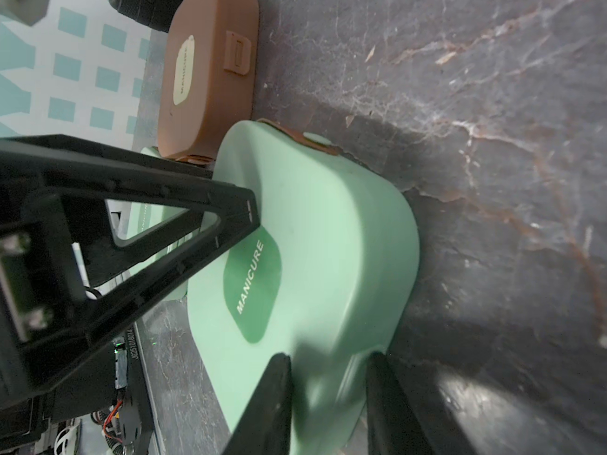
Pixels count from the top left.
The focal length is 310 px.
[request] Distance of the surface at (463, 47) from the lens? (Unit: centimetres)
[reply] ~8.6 cm.
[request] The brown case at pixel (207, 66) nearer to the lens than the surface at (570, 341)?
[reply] Nope.
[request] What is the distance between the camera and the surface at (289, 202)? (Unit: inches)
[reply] ~4.6 in.
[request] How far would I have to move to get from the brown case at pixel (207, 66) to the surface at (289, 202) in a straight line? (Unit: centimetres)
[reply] ~11.6 cm.
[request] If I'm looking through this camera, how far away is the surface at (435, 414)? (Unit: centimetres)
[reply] ~9.0 cm.
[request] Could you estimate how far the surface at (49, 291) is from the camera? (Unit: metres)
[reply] ~0.103 m.
